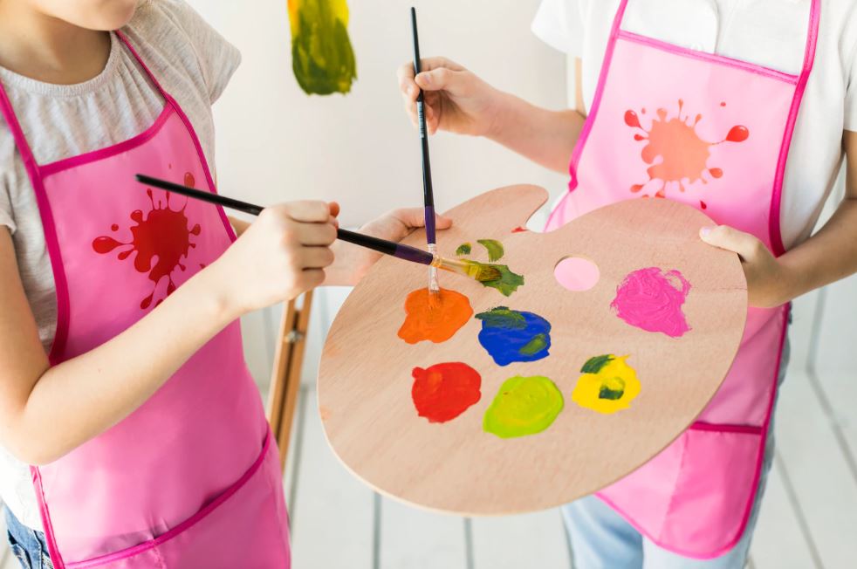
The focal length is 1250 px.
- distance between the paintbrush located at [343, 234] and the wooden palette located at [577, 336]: 20.3 centimetres.
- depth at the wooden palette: 99.6 centimetres.
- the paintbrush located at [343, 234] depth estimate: 96.0 centimetres.
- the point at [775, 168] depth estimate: 111.4 centimetres.
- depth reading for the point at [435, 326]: 102.1 centimetres.
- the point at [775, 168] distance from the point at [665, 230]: 11.9 centimetres.
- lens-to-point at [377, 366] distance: 98.7 centimetres.
